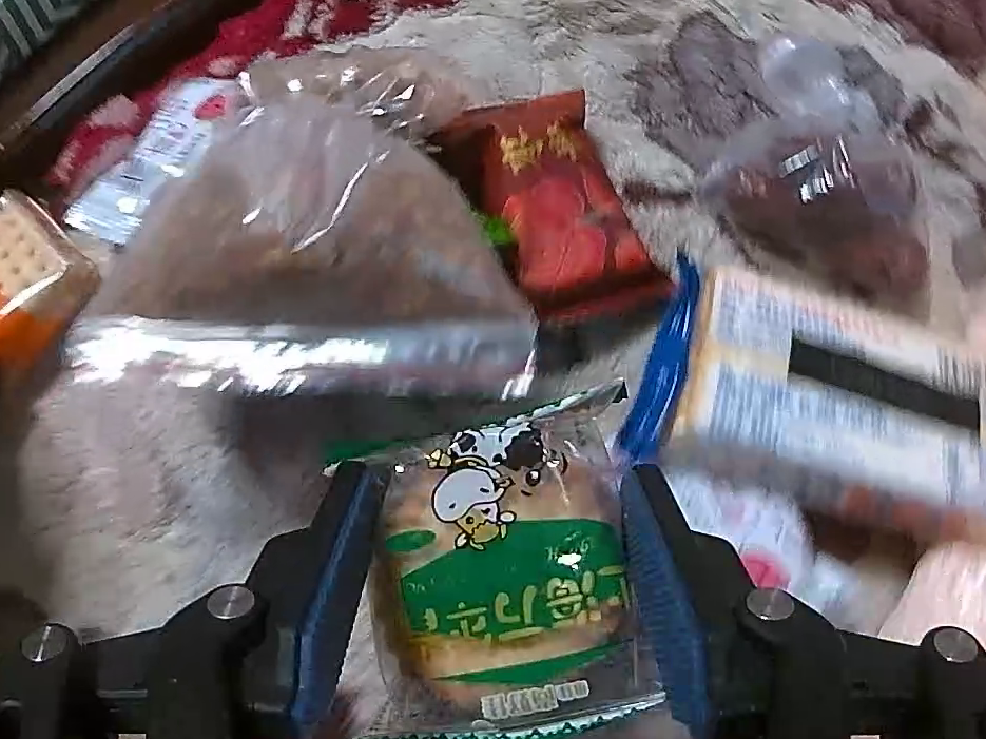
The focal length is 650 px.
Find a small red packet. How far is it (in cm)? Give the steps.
Location: (524, 160)
Opposite edges: (502, 104), (599, 315)
Apparent size = √((599 − 502)² + (315 − 104)²) = 232 px
Physical size ≈ 6.3 cm
Depth = focal length × physical size / apparent size = 650 × 6.3 / 232 = 17.7 cm
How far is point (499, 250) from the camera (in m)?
0.162
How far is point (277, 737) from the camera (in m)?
0.063
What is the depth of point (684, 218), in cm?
19.3
